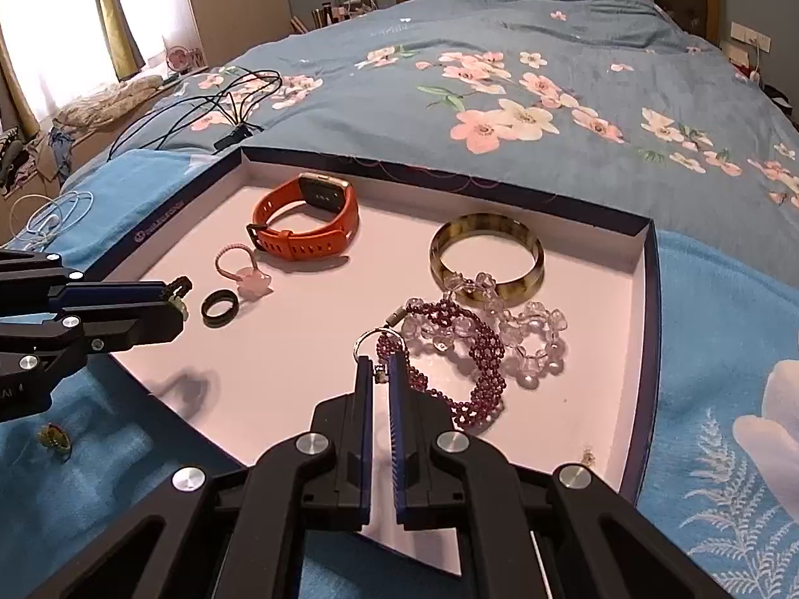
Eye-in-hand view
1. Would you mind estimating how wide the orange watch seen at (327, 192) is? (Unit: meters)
around 0.067 m
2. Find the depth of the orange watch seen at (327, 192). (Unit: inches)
around 9.7 in
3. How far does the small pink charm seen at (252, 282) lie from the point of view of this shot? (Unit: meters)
around 0.208 m
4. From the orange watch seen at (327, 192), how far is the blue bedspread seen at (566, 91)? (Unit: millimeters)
around 576 mm
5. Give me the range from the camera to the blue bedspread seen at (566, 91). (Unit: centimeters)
around 59.5 cm
